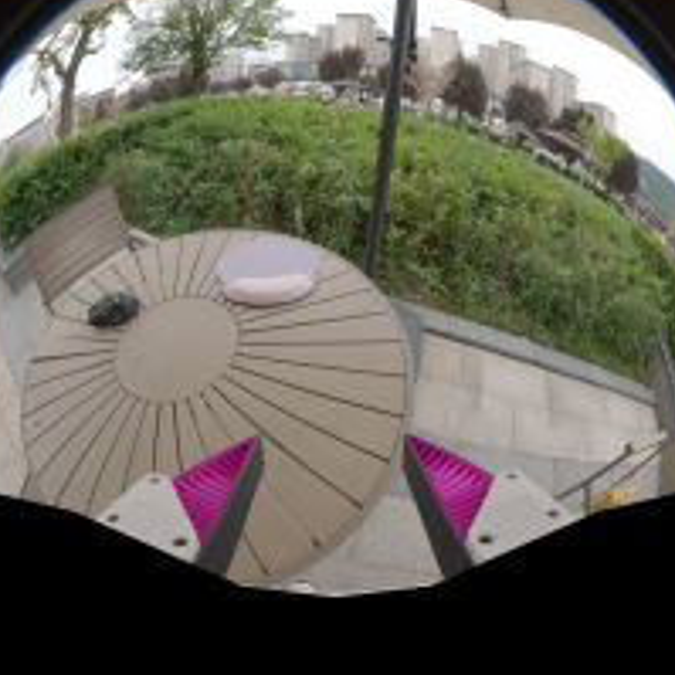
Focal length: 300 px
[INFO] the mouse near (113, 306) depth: 0.46 meters
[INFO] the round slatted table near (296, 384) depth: 0.44 meters
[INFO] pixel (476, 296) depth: 1.74 meters
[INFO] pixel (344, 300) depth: 0.58 meters
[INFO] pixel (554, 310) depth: 1.63 meters
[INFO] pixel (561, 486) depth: 1.02 meters
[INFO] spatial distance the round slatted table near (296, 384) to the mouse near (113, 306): 0.40 meters
